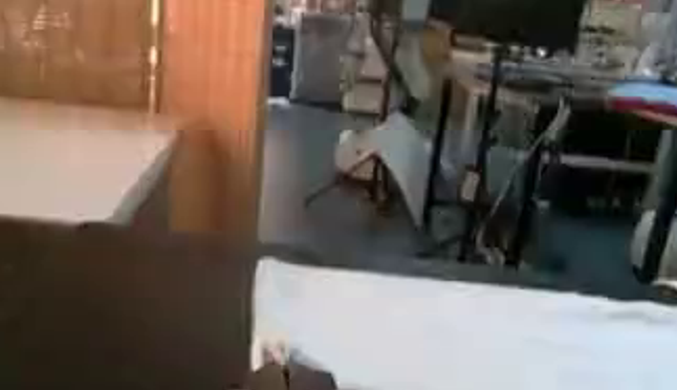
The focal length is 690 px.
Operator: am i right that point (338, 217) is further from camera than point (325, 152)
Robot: no
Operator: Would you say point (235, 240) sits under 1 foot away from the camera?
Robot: no
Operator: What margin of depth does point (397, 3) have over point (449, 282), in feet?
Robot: 8.3 feet
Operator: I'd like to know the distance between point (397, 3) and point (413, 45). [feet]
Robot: 2.9 feet
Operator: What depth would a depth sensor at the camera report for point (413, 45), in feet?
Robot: 13.0 feet
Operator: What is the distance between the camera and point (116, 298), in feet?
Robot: 1.6 feet
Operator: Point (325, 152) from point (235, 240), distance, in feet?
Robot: 13.6 feet
